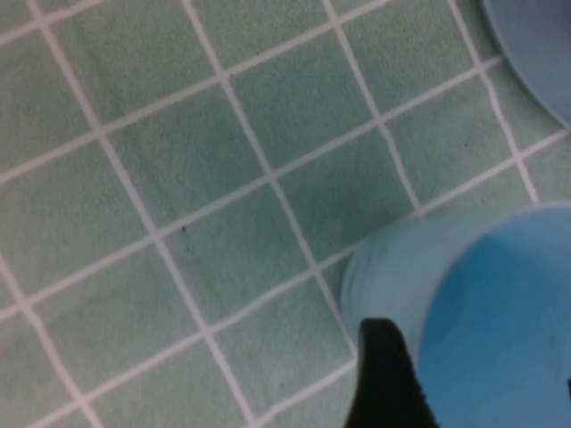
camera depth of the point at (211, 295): 204mm
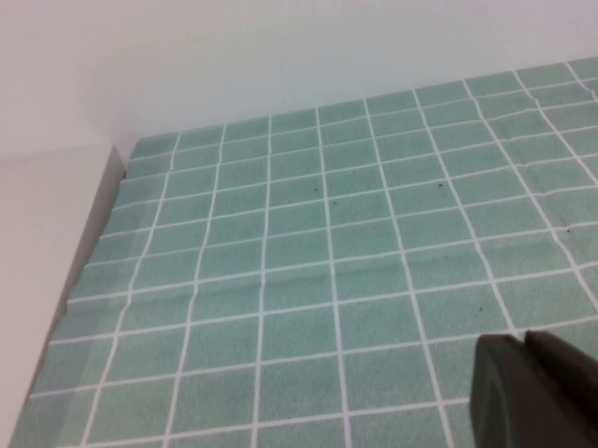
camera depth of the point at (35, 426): 311mm
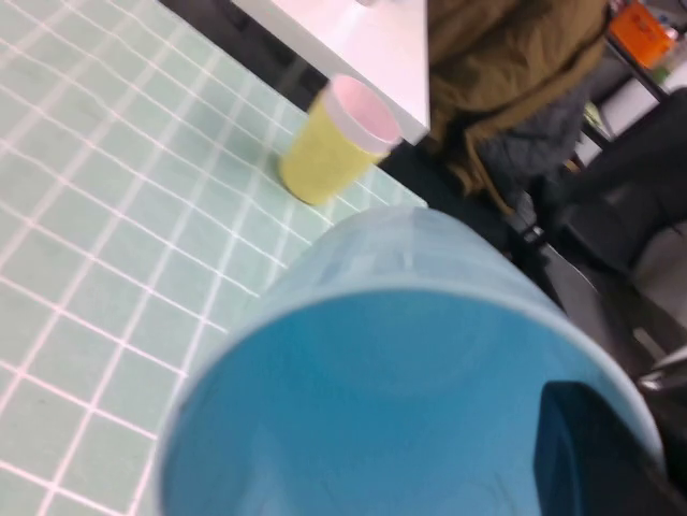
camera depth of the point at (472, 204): 1767mm
